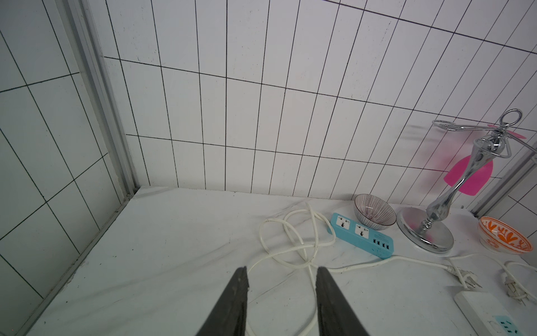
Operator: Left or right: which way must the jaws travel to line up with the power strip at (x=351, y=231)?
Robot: right
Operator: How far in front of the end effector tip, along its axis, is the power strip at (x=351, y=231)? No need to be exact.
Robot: 29cm
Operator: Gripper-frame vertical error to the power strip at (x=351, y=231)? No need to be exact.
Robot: 26cm down
